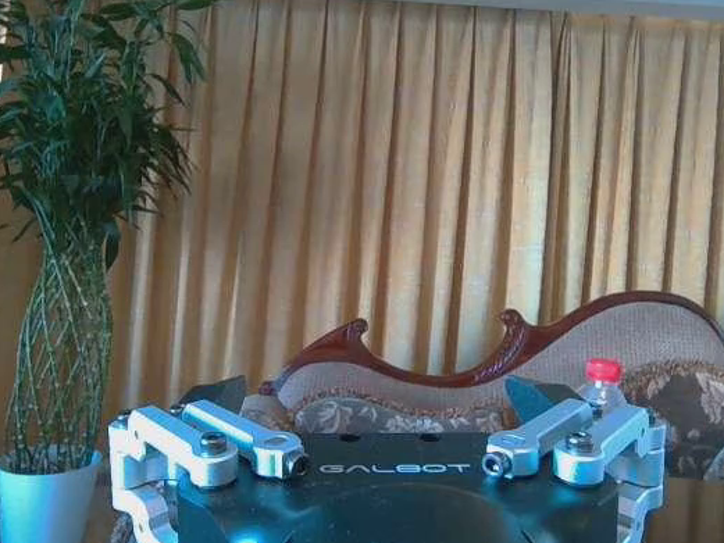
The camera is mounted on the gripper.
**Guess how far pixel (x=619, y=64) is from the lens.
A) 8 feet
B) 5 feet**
A

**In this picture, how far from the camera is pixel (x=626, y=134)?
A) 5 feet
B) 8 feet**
B

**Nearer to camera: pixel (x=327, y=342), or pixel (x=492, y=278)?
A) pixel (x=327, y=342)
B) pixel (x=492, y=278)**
A

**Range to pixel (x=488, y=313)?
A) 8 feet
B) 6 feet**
A

